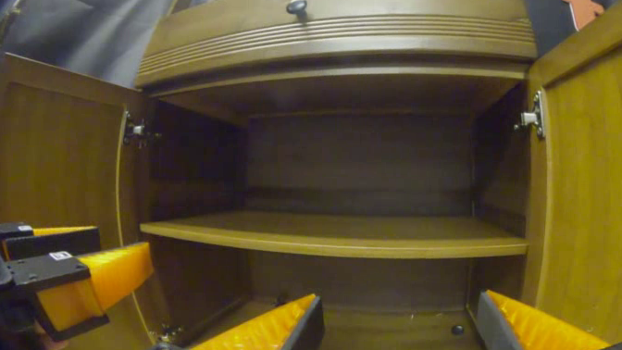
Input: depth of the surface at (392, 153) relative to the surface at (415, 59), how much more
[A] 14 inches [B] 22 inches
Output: A
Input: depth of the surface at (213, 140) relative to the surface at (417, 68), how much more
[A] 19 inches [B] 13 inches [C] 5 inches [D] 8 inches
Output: B
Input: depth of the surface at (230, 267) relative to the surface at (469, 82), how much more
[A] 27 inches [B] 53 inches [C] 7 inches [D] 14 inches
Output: D
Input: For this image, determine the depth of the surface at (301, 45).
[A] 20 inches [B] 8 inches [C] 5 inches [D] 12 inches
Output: D
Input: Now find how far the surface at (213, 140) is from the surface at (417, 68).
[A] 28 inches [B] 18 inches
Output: B
